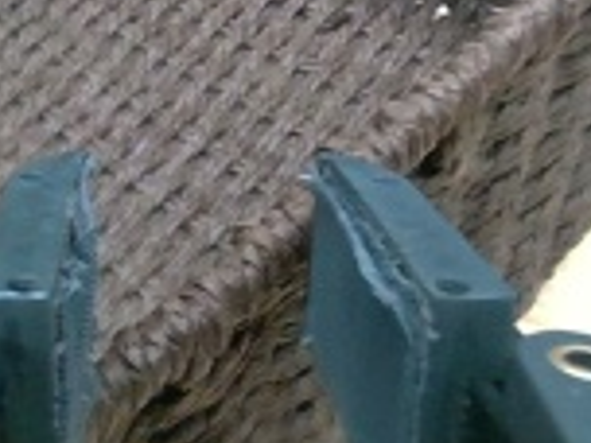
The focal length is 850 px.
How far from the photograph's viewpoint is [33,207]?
0.278 feet

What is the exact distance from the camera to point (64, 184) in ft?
0.296

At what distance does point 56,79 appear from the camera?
0.894 feet

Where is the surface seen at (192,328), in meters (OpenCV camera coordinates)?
(-0.012, 0.012, 0.096)

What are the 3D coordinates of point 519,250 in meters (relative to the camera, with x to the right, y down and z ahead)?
(0.048, 0.006, 0.203)

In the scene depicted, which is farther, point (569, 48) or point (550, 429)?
point (569, 48)

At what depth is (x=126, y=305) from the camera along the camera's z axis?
8.62 inches

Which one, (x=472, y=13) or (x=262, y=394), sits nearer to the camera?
(x=262, y=394)

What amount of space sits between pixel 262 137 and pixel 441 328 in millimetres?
187

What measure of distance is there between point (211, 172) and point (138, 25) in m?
0.076

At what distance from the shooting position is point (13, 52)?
0.918 ft

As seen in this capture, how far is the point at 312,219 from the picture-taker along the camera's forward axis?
107mm

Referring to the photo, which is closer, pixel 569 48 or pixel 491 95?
pixel 491 95

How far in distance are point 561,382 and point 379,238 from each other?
0.078 feet

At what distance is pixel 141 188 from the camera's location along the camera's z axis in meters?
0.242

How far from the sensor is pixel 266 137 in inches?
10.18

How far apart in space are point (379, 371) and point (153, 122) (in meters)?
0.189

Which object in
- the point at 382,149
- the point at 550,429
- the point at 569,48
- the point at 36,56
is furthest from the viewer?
the point at 36,56

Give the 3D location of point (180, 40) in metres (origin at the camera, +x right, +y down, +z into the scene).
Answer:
(-0.040, -0.062, 0.286)

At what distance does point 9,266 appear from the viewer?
2.90 inches

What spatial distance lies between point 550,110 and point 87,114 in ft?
0.483

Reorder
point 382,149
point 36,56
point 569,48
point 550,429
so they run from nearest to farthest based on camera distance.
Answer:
1. point 550,429
2. point 382,149
3. point 569,48
4. point 36,56

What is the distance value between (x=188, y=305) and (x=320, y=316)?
0.049ft
